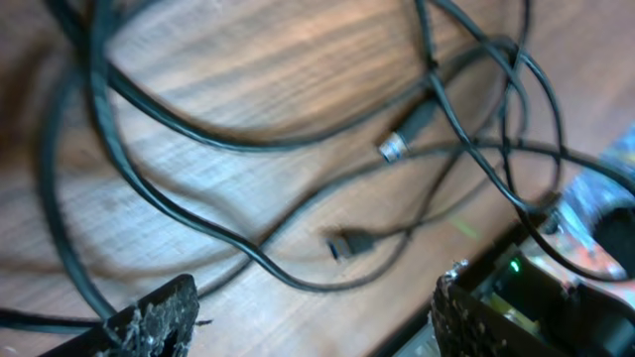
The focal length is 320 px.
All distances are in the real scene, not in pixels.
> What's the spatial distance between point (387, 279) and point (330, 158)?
16.6 centimeters
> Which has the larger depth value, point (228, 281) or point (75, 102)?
Point (228, 281)
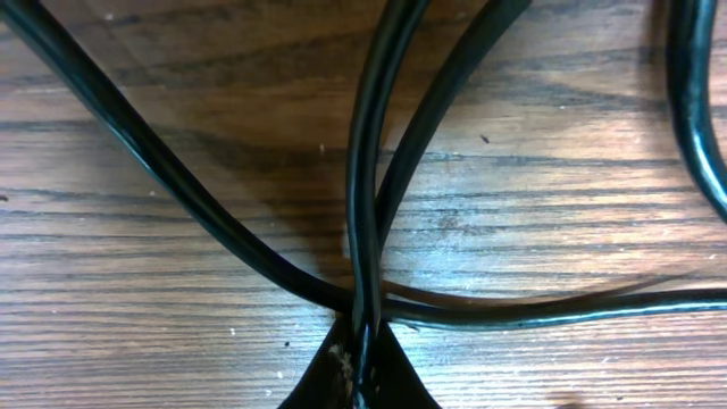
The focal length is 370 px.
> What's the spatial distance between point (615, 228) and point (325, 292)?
6.5 centimeters
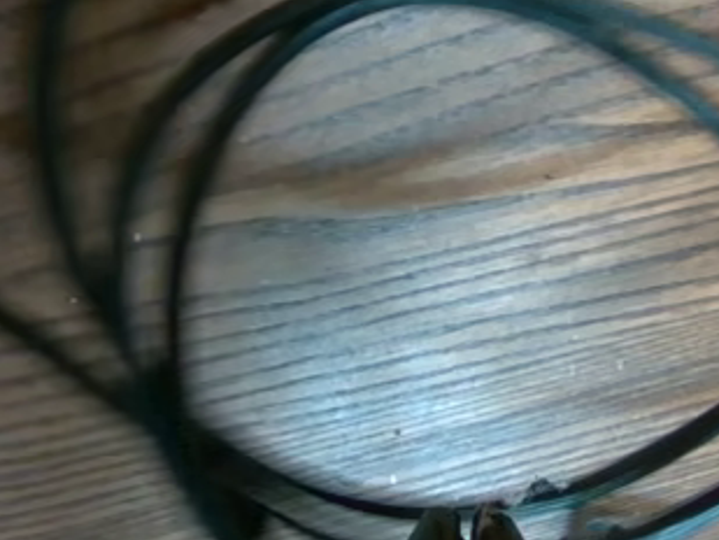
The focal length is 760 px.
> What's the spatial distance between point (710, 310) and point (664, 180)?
4.1 centimeters
